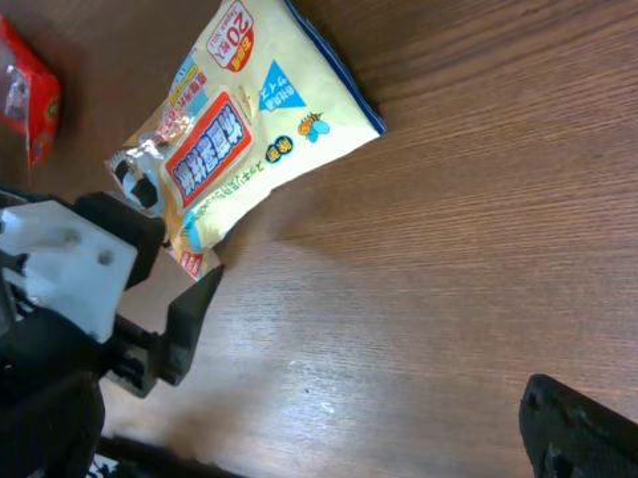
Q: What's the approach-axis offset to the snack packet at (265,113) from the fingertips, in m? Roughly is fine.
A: 0.20
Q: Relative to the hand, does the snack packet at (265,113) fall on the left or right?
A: left
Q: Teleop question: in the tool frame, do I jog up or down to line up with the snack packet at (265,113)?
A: up
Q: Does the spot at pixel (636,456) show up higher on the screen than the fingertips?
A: no
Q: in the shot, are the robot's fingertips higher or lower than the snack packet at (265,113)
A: lower
